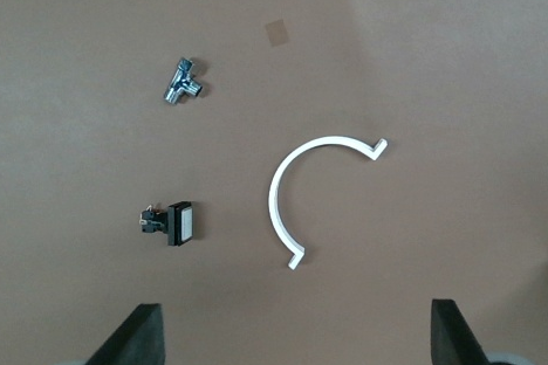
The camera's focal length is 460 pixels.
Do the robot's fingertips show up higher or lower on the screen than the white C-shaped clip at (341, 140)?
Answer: lower
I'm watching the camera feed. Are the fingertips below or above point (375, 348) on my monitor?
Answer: above
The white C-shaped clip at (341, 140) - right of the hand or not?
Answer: yep
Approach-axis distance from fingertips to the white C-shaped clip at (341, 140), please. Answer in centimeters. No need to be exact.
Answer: around 41 cm
